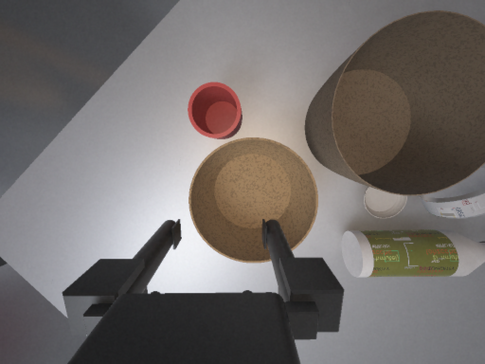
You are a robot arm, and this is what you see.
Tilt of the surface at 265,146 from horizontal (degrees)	76 deg
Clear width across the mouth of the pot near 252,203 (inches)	7 in
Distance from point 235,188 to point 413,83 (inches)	12 in
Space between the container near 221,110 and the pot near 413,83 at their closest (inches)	4 in
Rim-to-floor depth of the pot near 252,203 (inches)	3 in
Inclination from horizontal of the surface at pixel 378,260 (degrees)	12 deg
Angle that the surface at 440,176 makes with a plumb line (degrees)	1 deg
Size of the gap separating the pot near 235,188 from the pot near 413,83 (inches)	1 in
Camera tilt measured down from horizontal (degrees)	80 deg
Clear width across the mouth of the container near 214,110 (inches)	2 in
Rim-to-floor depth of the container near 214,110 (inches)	3 in
